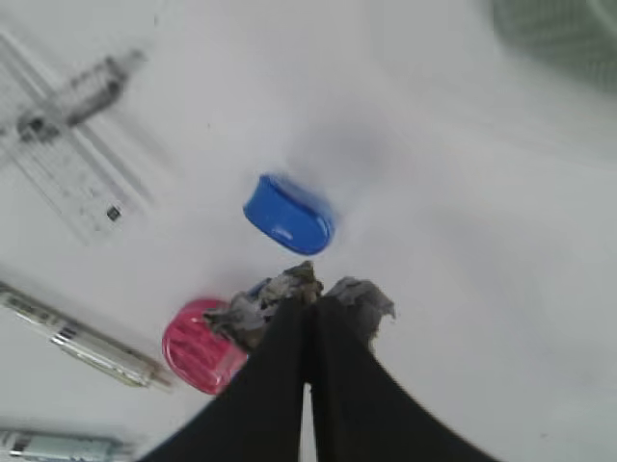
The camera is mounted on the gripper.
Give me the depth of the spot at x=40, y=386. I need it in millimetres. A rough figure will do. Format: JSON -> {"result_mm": 247}
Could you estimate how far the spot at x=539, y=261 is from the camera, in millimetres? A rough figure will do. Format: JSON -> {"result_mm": 223}
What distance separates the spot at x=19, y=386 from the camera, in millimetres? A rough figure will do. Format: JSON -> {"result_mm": 248}
